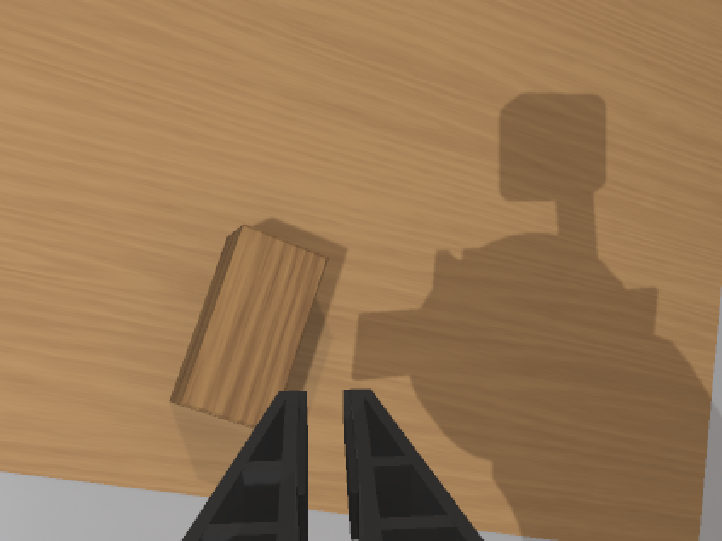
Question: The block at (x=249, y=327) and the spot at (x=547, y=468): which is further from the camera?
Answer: The spot at (x=547, y=468).

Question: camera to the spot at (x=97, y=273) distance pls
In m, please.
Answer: Around 0.289 metres.

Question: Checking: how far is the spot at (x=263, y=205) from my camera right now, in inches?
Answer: Around 12.5 inches.

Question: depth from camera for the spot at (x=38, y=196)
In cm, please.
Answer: Around 28.4 centimetres.

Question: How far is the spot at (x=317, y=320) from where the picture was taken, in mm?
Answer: Around 320 millimetres.

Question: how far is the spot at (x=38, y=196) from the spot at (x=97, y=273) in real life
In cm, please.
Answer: Around 3.6 centimetres.

